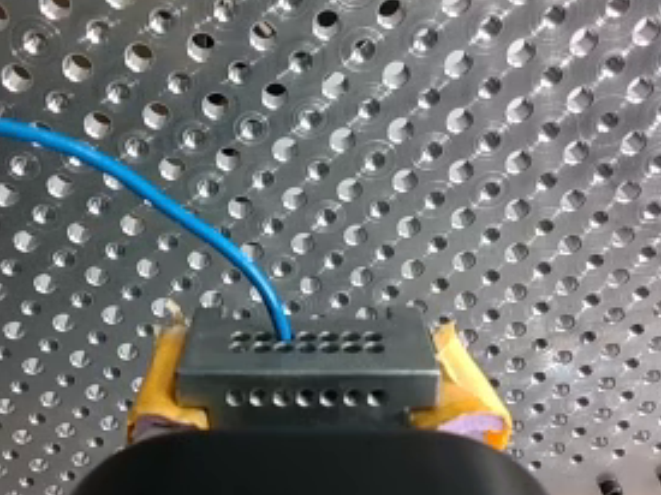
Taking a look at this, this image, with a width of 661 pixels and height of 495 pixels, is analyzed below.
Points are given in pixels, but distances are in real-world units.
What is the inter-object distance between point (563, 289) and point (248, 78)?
6.09 inches

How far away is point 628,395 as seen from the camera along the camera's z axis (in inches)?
13.29

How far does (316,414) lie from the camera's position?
0.11 metres

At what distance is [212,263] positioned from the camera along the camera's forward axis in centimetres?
27.5

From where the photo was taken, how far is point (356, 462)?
0.08 m

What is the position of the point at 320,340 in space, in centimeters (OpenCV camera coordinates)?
(-0.2, 1.5, 11.9)

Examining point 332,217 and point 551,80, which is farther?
point 332,217

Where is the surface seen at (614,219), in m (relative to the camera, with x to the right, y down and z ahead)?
(0.106, -0.010, 0.279)

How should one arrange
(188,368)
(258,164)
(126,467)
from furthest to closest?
(258,164) > (188,368) > (126,467)

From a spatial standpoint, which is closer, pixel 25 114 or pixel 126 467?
pixel 126 467

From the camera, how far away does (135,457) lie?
0.08 meters

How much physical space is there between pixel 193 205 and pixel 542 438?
0.20m

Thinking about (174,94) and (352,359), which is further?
(174,94)

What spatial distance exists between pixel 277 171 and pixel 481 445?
0.18m

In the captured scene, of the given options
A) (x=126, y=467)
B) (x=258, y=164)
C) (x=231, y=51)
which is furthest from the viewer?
(x=258, y=164)

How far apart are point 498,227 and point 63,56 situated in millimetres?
164

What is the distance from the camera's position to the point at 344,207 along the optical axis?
26.6 cm

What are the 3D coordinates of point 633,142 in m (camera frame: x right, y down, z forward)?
(0.106, -0.037, 0.262)

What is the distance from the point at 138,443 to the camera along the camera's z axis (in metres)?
0.08

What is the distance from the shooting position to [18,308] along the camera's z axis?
280 millimetres

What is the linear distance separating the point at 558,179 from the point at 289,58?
0.11 metres

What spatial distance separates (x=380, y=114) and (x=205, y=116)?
59 millimetres

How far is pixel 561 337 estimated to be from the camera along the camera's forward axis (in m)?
0.31
